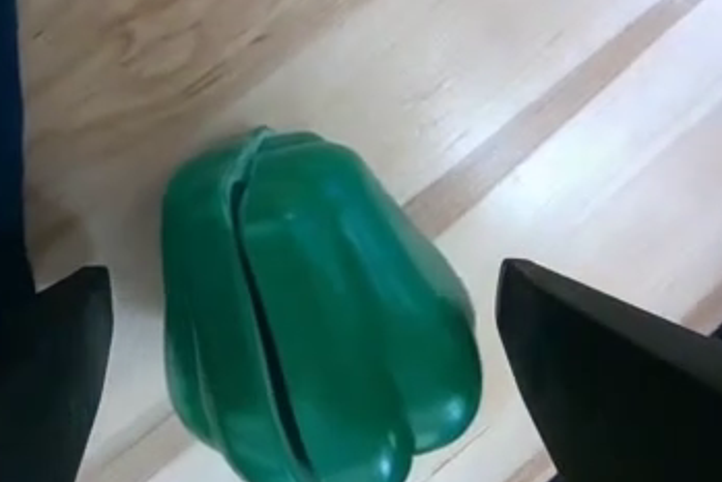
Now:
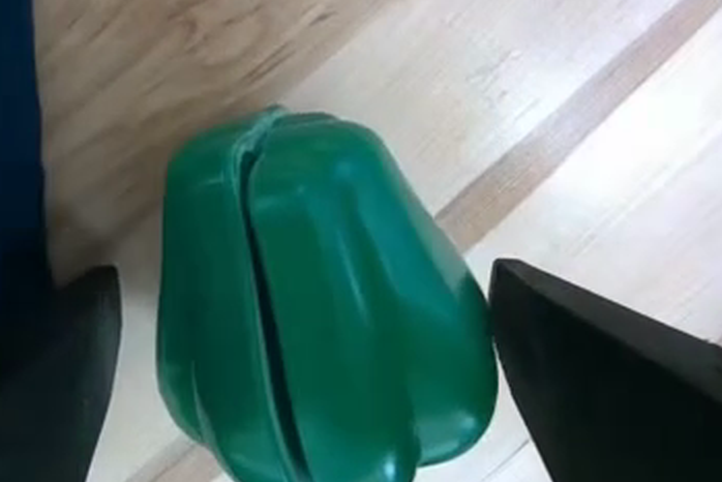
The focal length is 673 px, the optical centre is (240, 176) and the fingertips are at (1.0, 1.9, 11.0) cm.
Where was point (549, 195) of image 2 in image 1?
[476, 223]
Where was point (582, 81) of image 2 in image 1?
[513, 114]
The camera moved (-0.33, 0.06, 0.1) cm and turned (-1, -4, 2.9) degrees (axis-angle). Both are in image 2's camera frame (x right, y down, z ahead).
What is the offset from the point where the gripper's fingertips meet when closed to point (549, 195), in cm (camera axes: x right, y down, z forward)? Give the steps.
In image 1: (476, 223)
Lens distortion: small
Without the rotation = (476, 223) rotated by (1, 4, -2.9) degrees = (532, 199)
Disparity in x = 532 - 549 = -17 px
Pixels from centre = 532 - 240 = 292 px
Depth = (focal length * move right - pixels from centre * move ahead) / disparity = (673 * (-0.33) - 292 * 0.1) / (-17) = (-222.09 - 29.2) / (-17) = -251.29 / (-17) = 14.8 cm
Right of the camera = (x - centre x) * depth / focal length = (549 - 240) * 14.8 / 673 = 6.8 cm
Down from the camera = (y - centre y) * depth / focal length = (195 - 176) * 14.8 / 673 = 0.4 cm
Offset = (right, down, depth) - fingertips = (6.8, 0.4, 14.8) - (1.0, 1.9, 11.0) = (5.8, -1.5, 3.8) cm
Between the fingers? no
